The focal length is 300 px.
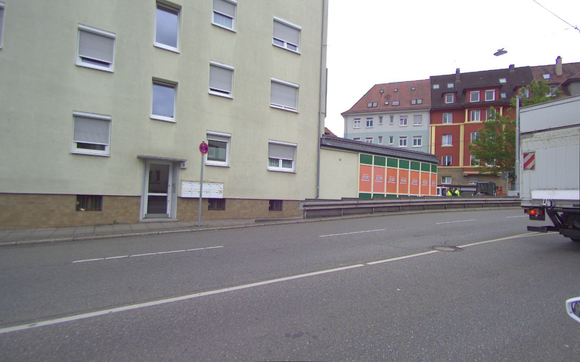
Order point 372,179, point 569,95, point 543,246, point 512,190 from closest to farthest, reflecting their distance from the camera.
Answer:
point 569,95 → point 543,246 → point 512,190 → point 372,179

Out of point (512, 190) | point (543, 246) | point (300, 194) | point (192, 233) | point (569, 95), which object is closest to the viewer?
point (569, 95)

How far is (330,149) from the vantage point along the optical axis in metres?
16.3

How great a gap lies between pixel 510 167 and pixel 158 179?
15209 millimetres

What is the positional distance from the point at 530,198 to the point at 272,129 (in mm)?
10080

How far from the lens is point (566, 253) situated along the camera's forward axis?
6489 mm

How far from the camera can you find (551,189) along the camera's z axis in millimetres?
6952

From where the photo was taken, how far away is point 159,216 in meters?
11.9

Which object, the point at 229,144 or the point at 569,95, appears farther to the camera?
the point at 229,144

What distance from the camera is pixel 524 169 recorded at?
7.46 meters

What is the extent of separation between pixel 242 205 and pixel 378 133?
42.5m

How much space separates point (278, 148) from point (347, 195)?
4.02 m

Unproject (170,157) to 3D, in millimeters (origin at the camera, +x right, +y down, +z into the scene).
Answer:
(-4707, -949, 11525)

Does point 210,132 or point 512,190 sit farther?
point 210,132

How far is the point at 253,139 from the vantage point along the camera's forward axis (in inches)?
539

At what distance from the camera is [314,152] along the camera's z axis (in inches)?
615

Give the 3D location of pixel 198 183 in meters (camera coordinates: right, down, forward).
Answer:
(-3.80, 0.01, 12.13)

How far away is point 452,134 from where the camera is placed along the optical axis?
47180 millimetres

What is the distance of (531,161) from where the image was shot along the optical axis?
7.35 m

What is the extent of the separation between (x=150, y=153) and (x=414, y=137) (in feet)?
171

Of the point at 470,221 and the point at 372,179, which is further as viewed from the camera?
the point at 372,179

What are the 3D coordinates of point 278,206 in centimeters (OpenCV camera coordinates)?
(-66, 112, 1470)

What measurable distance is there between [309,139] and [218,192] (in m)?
5.54
